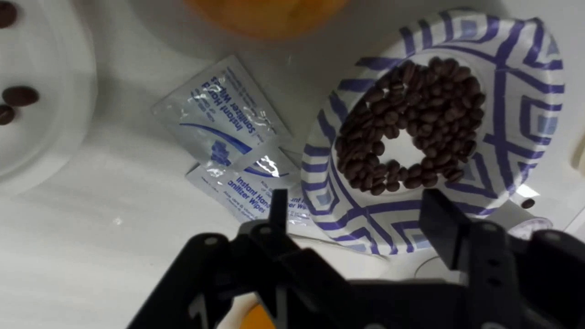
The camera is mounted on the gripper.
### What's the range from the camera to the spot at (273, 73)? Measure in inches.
Somewhere near 6.7 in.

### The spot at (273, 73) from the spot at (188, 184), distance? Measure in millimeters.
roughly 81 mm

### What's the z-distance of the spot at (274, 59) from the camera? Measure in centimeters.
Estimated at 16.7 cm.

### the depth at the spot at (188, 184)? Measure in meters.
0.196 m or so.

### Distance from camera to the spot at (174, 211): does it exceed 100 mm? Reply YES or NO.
YES

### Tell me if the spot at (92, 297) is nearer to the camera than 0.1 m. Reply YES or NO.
NO

